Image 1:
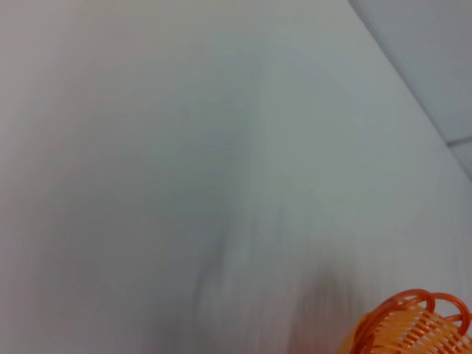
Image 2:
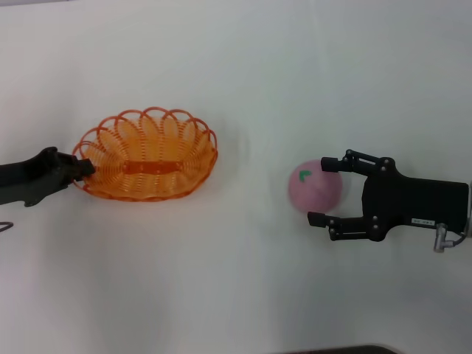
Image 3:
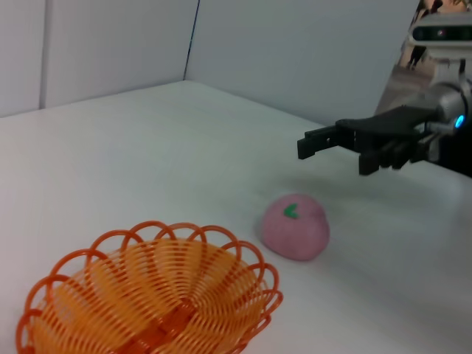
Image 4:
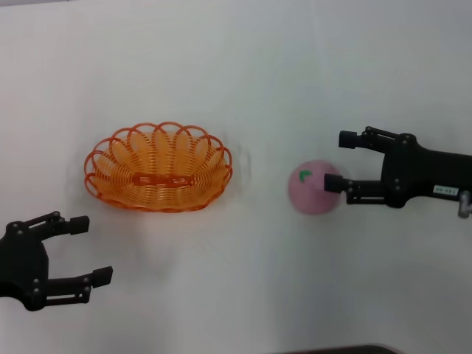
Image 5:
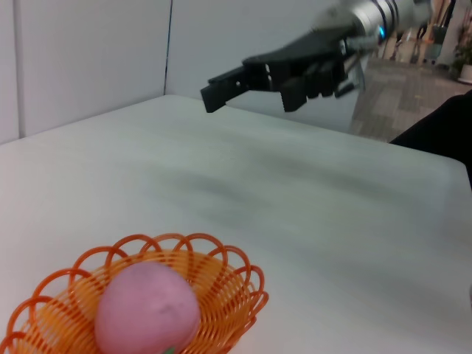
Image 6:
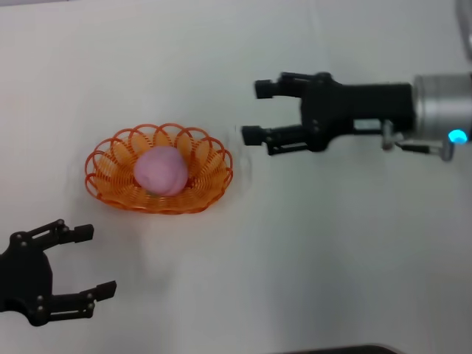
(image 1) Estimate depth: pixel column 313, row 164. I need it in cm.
That's 29.1 cm.
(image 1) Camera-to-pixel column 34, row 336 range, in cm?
13.1 cm or so.
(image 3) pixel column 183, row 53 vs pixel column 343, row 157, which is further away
Pixel column 183, row 53 lies farther out.
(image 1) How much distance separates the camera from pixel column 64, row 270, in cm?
Its depth is about 14.3 cm.
